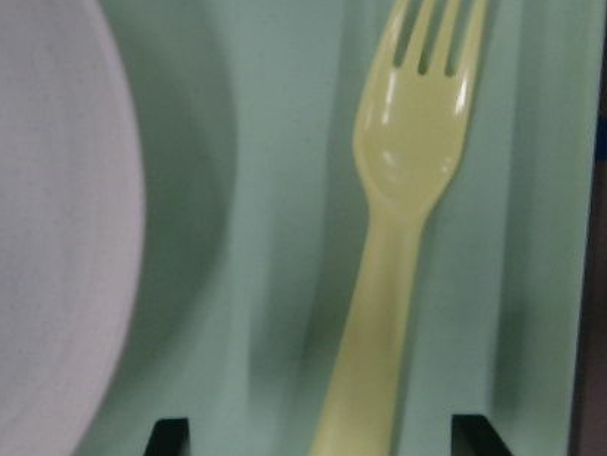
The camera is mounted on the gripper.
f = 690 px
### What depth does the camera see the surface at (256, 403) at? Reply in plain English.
The depth is 7.0 in.

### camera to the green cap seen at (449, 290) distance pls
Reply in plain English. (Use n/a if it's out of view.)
n/a

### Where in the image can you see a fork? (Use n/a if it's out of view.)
(400, 277)

